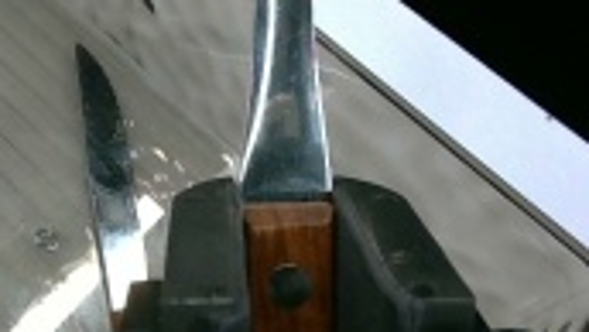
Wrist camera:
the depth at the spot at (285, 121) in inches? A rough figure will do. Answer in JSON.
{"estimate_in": 4}
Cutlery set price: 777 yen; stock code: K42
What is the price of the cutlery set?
The cutlery set costs 777 yen.
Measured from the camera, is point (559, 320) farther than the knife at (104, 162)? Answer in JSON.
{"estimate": false}
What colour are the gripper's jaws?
Black
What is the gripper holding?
A metal utensil with a wooden handle
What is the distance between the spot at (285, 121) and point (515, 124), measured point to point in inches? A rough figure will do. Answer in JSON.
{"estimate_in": 10}
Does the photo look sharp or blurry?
Blurry
